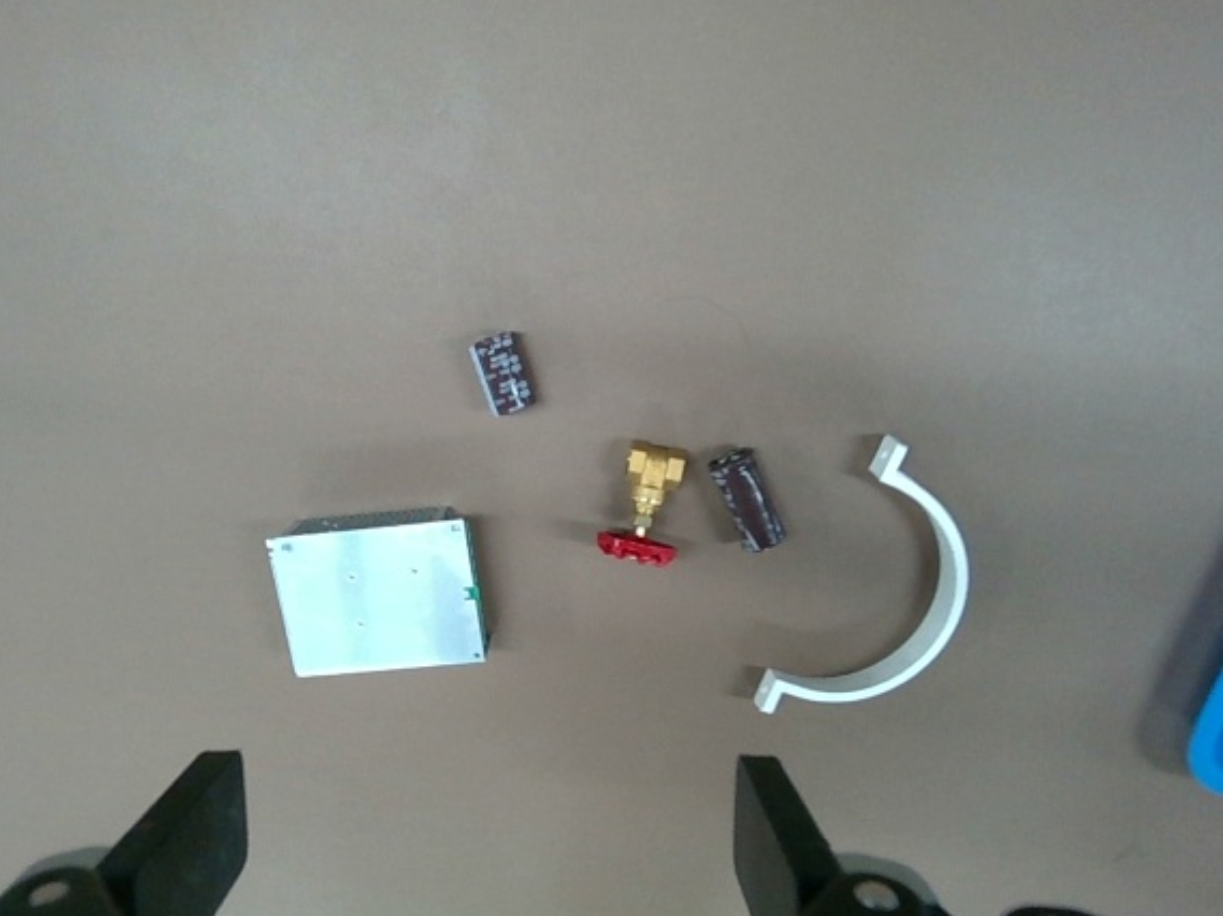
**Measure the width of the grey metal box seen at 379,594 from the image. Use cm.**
13.1 cm

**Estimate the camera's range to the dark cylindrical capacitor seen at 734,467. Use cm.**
51.9 cm

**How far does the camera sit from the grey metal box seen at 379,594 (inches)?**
21.1 in

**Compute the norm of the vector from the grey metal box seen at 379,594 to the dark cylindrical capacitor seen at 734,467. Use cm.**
23.9 cm

